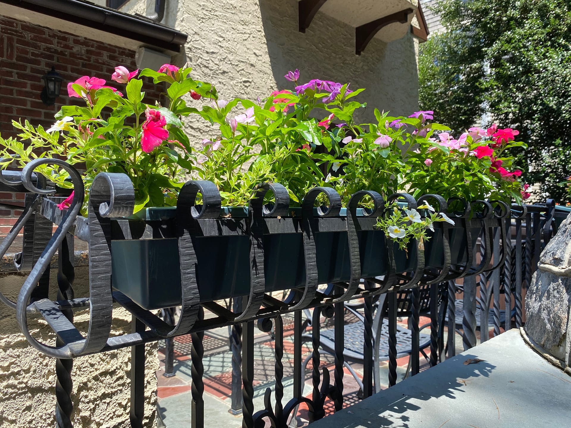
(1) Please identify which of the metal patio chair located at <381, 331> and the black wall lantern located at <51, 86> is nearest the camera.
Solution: metal patio chair
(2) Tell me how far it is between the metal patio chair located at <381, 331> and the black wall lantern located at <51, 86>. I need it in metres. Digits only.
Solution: 2.946
